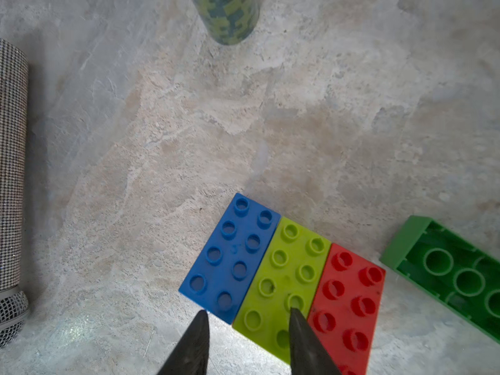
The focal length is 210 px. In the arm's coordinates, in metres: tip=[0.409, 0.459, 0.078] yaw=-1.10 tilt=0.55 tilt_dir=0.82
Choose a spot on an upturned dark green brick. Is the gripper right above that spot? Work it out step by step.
Upturned dark green brick: pixel (467, 283)
Going straight down, the gripper lands at: (250, 311)
Error right in the picture ~ 0.103 m
Error up in the picture ~ 0.014 m
Picture right, in the arm's axes = (cos(yaw), sin(yaw)) = (cos(-1.10), sin(-1.10)) = (0.454, -0.891)
Picture up, in the arm's axes = (-sin(yaw), cos(yaw)) = (0.891, 0.454)
Move = error right * picture right + error up * picture up = 0.103 * (0.454, -0.891) + 0.014 * (0.891, 0.454) = (0.059, -0.085) m
New position = tip + move = (0.409, 0.459) + (0.059, -0.085) = (0.468, 0.374) m
Distance to move = sqrt(0.059**2 + (-0.085)**2) = 0.103 m
Lined up (within 0.02 m)? 0.103 >= 0.02, so no
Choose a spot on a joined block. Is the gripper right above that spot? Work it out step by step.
Joined block: pixel (279, 286)
Going straight down, the gripper lands at: (250, 311)
Error right in the picture ~ 0.013 m
Error up in the picture ~ 0.009 m
Picture right, in the arm's axes = (cos(yaw), sin(yaw)) = (cos(-1.10), sin(-1.10)) = (0.454, -0.891)
Picture up, in the arm's axes = (-sin(yaw), cos(yaw)) = (0.891, 0.454)
Move = error right * picture right + error up * picture up = 0.013 * (0.454, -0.891) + 0.009 * (0.891, 0.454) = (0.014, -0.007) m
New position = tip + move = (0.409, 0.459) + (0.014, -0.007) = (0.423, 0.452) m
Distance to move = sqrt(0.014**2 + (-0.007)**2) = 0.016 m
Lined up (within 0.02 m)? 0.016 < 0.02, so yes
